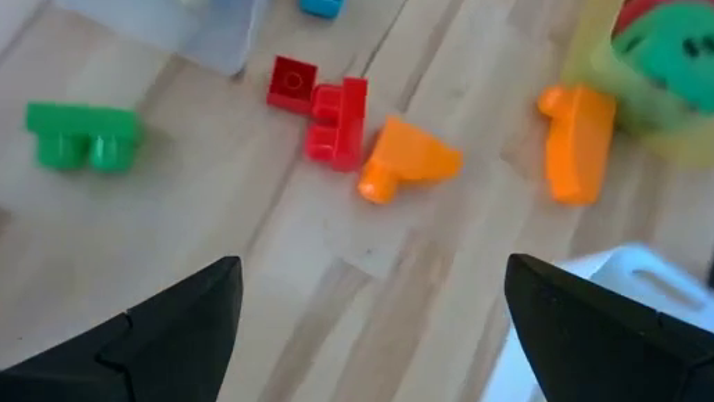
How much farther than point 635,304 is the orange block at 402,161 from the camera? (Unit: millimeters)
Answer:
Roughly 243mm.
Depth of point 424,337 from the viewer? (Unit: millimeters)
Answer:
Roughly 336mm.
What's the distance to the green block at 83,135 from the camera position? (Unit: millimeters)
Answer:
Roughly 272mm.
